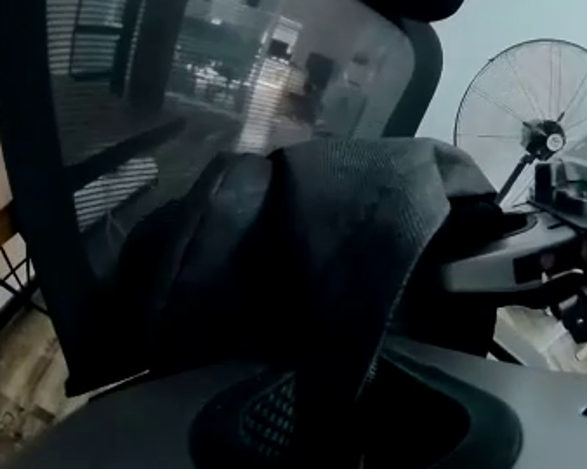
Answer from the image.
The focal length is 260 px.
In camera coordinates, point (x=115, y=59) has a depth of 15.9 cm.
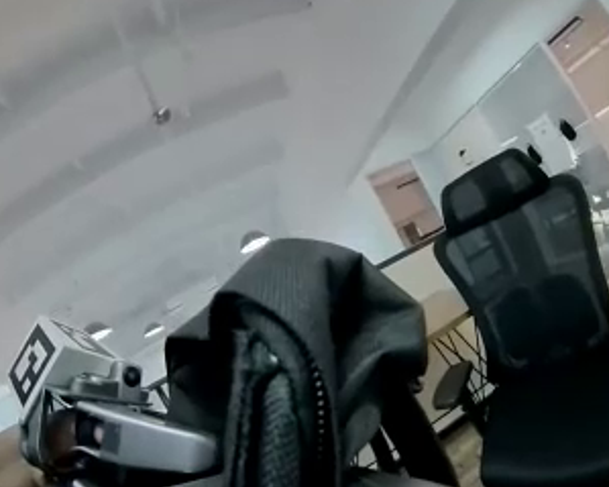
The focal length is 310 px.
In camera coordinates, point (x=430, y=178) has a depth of 464.3 cm.
